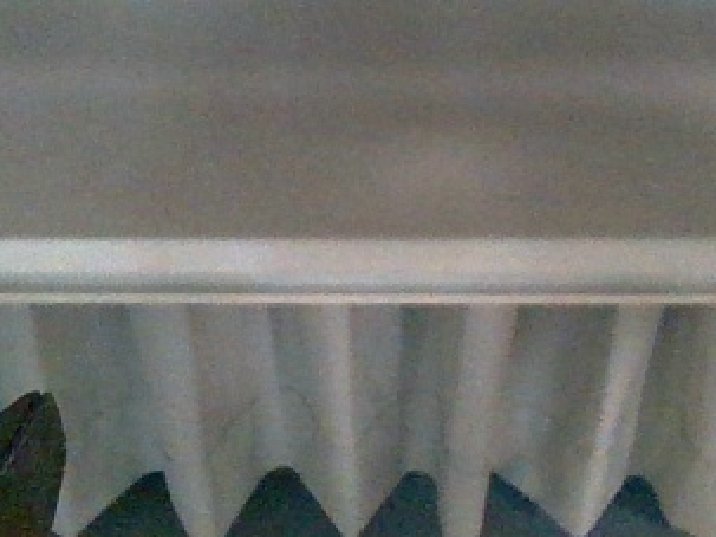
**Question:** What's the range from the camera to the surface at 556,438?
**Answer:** Roughly 82 cm.

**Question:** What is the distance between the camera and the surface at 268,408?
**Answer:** Looks like 79 cm.

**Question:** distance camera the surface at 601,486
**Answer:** Approximately 79 cm.

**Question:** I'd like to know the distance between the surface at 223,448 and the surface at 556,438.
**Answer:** The distance is about 28 cm.

